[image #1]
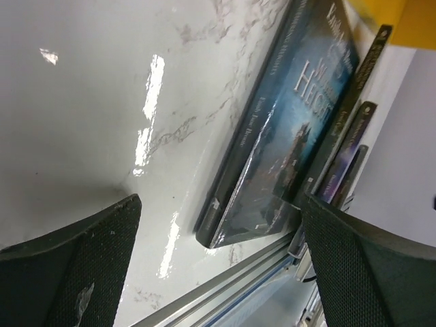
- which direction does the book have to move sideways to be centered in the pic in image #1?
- Left.
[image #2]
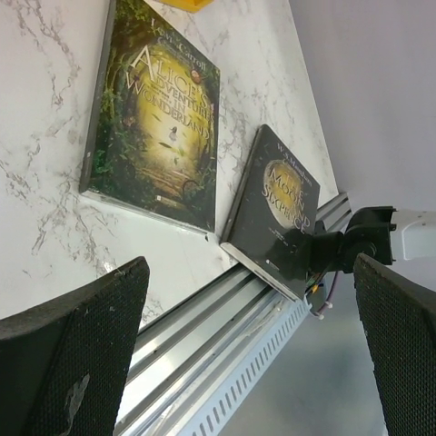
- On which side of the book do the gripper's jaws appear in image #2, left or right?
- Right.
